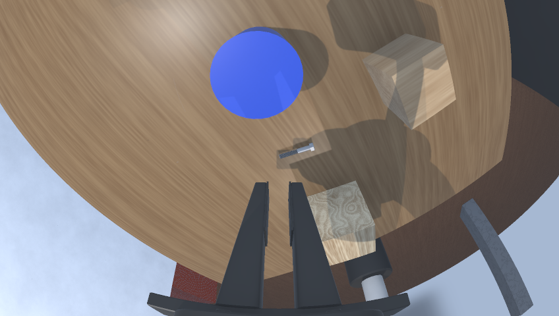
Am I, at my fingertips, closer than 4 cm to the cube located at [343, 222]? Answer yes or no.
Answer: no
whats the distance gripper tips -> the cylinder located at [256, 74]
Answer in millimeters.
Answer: Straight-line range from the fingertips to the cylinder located at [256, 74]: 66 mm.
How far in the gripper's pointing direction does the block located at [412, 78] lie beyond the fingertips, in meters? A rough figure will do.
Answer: Along the gripper's pointing direction, the block located at [412, 78] lies ahead of the fingertips by 0.02 m.
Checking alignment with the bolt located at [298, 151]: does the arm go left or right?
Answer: The side of the gripper that the bolt located at [298, 151] is on is the right.
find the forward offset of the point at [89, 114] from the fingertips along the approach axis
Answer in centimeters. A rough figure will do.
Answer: Projected onto the approach axis, the distance from the fingertips to the point at [89, 114] comes to 5 cm.
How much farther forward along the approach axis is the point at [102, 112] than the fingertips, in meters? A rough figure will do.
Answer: The fingertips would draw level with the point at [102, 112] after a forward move of 0.05 m.
